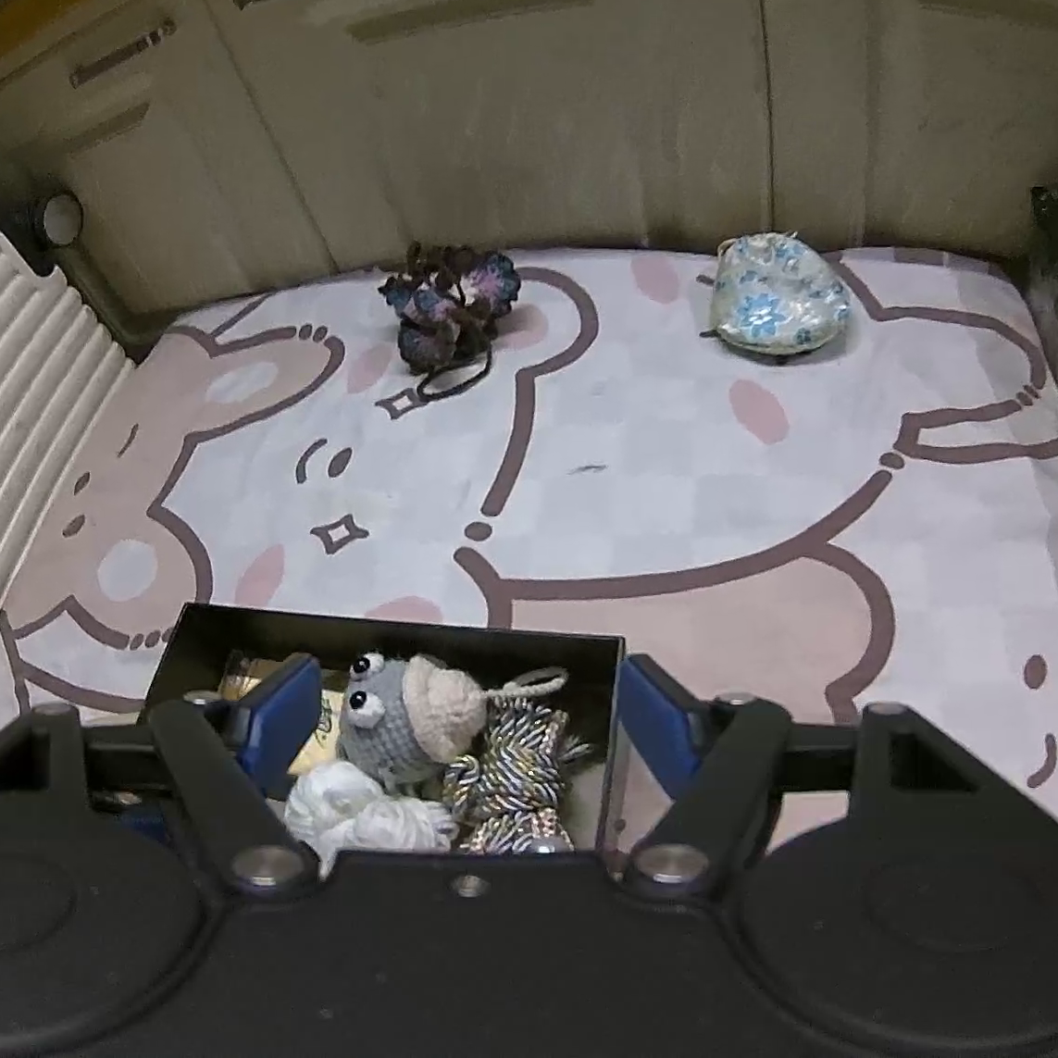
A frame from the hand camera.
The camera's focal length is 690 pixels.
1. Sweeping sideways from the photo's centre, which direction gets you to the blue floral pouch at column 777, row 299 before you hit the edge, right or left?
right
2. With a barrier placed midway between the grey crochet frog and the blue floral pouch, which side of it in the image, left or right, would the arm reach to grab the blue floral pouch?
right
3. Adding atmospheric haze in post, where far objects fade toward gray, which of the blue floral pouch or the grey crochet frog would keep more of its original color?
the grey crochet frog
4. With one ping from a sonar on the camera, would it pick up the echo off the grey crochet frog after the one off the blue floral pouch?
no
